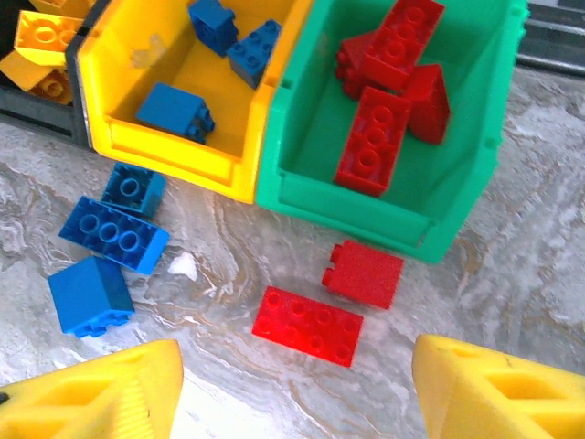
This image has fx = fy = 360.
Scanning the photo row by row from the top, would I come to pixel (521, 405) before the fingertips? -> no
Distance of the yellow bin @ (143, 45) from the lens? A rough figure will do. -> around 25 cm
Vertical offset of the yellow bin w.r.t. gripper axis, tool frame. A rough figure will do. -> up: 8 cm
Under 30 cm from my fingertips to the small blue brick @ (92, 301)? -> yes
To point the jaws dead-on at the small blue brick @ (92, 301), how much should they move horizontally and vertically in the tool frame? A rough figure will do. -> left: 12 cm, down: 7 cm
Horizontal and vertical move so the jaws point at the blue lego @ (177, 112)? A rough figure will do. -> left: 8 cm, up: 3 cm
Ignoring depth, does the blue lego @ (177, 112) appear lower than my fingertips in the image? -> no
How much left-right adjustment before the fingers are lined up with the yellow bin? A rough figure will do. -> left: 11 cm
